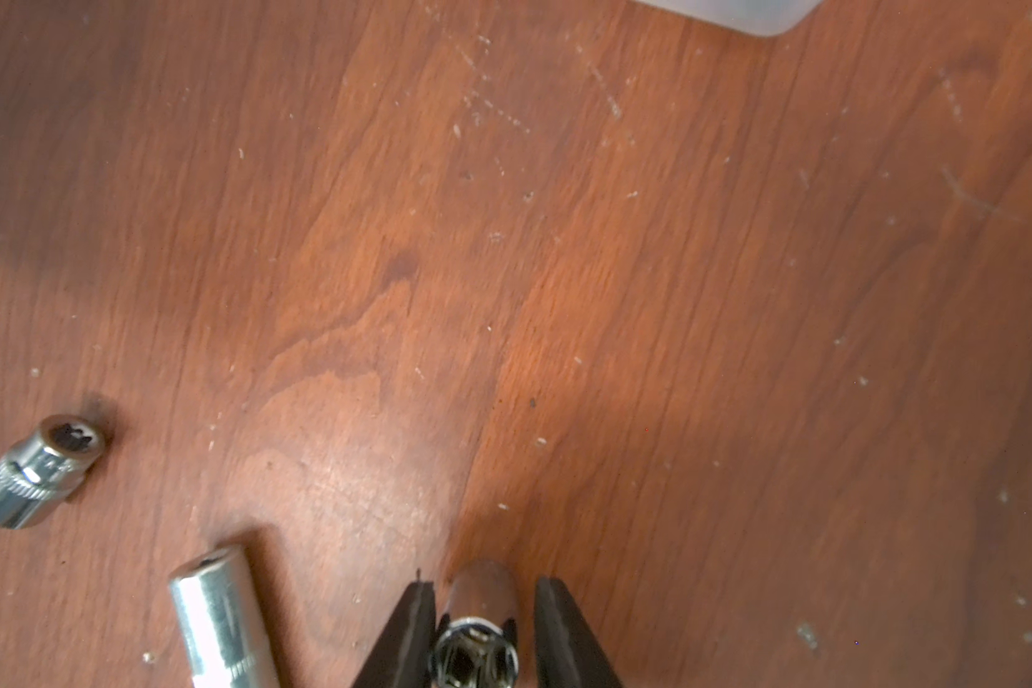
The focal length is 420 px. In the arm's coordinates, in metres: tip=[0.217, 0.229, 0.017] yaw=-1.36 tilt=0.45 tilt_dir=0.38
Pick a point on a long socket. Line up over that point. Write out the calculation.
Long socket: pixel (229, 649)
Going straight down, the gripper lands at: (491, 608)
Offset right in the image ≈ -0.063 m
Offset up in the image ≈ -0.014 m
Image right, in the arm's axes = (cos(yaw), sin(yaw)) = (cos(-1.36), sin(-1.36)) = (0.209, -0.978)
Image up, in the arm's axes = (-sin(yaw), cos(yaw)) = (0.978, 0.209)
Move = offset right × image right + offset up × image up = -0.063 × (0.209, -0.978) + (-0.014) × (0.978, 0.209) = (-0.027, 0.059) m
Target = tip + move = (0.217, 0.229) + (-0.027, 0.059) = (0.190, 0.288) m
Length of the move = √((-0.027)² + 0.059²) = 0.065 m
Lined up before moving (within 0.02 m)? 0.065 ≥ 0.02, so no
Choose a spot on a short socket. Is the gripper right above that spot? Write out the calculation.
Short socket: pixel (38, 470)
Going straight down, the gripper lands at: (491, 608)
Offset right in the image ≈ -0.115 m
Offset up in the image ≈ 0.026 m
Image right, in the arm's axes = (cos(yaw), sin(yaw)) = (cos(-1.36), sin(-1.36)) = (0.209, -0.978)
Image up, in the arm's axes = (-sin(yaw), cos(yaw)) = (0.978, 0.209)
Move = offset right × image right + offset up × image up = -0.115 × (0.209, -0.978) + 0.026 × (0.978, 0.209) = (0.001, 0.118) m
Target = tip + move = (0.217, 0.229) + (0.001, 0.118) = (0.218, 0.347) m
Length of the move = √(0.001² + 0.118²) = 0.118 m
Lined up (within 0.02 m)? 0.118 ≥ 0.02, so no
